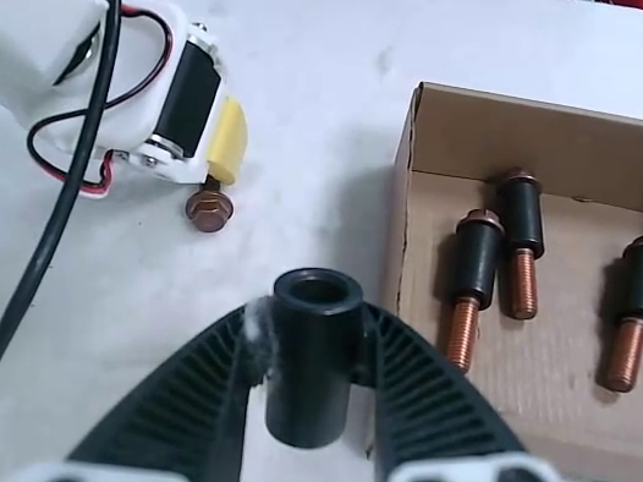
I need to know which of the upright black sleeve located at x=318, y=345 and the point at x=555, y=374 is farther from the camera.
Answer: The point at x=555, y=374.
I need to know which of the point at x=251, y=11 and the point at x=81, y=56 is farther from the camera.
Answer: The point at x=251, y=11.
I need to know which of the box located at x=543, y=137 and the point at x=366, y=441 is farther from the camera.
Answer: The box located at x=543, y=137.
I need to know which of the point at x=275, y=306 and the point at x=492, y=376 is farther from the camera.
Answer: The point at x=492, y=376.
